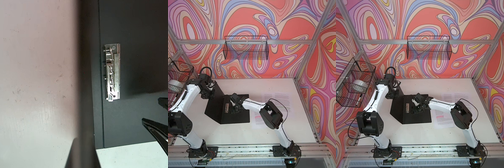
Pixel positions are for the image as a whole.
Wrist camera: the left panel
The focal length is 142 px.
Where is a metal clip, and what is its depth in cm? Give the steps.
Location: (113, 71)
Edges: (111, 43), (111, 101)
Size in pixels = 101 - 43 = 58 px
True size ≈ 10.3 cm
Distance from the camera = focal length · true size / size in pixels = 142 · 10.3 / 58 = 25.2 cm
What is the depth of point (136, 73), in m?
0.268
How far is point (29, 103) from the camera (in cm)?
26.3
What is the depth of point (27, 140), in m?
0.278
